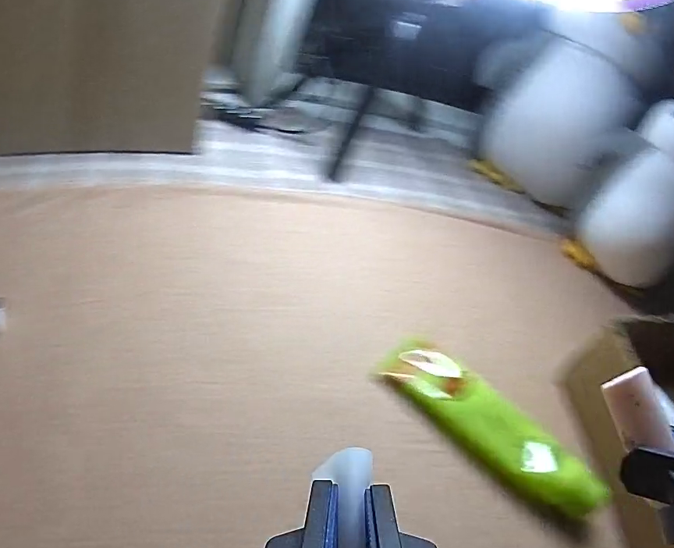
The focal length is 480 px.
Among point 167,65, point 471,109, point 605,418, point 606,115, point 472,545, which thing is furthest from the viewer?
point 471,109

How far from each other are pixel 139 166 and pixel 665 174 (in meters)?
0.45

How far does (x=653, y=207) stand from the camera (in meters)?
0.38

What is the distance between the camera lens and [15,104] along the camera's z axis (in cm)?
30.2

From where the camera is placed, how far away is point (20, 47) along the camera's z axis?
0.28 m

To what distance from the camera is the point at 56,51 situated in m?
0.29

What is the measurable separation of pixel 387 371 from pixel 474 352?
0.07 metres

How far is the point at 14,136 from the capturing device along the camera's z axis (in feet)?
1.04

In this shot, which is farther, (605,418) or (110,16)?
(110,16)

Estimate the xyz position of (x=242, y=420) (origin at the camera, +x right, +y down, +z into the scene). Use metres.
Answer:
(-0.047, 0.071, 0.227)

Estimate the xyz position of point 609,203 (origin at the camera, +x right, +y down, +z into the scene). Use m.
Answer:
(0.257, -0.078, 0.405)

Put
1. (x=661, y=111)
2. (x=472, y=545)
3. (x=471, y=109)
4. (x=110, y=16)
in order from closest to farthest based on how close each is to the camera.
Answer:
(x=472, y=545), (x=110, y=16), (x=661, y=111), (x=471, y=109)

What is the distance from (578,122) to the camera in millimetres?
427

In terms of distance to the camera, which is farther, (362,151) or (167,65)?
(362,151)

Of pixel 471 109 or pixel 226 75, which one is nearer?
pixel 226 75

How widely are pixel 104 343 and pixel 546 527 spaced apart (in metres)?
0.27

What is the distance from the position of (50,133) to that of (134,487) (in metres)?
0.29

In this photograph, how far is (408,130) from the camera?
1.749 feet

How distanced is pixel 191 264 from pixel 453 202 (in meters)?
0.26

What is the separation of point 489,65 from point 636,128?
0.563ft

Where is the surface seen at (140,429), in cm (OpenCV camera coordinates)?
(-9.5, 7.1, 20.7)

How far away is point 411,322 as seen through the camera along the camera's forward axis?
31.0cm

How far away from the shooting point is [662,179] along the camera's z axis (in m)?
0.36
